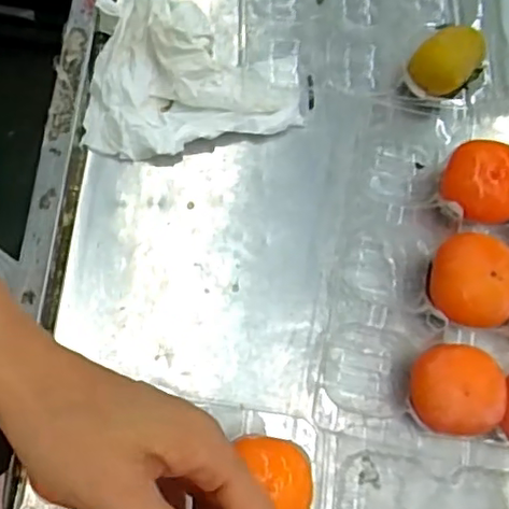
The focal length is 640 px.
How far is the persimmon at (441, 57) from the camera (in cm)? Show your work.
Endpoints: (418, 89), (478, 30)
Physical span ≈ 5.8 cm
Apparent span = √((478 - 418)² + (89 - 30)²) = 84 px
Distance from the camera = focal length × physical span / apparent span = 640 × 5.8 / 84 = 44.2 cm
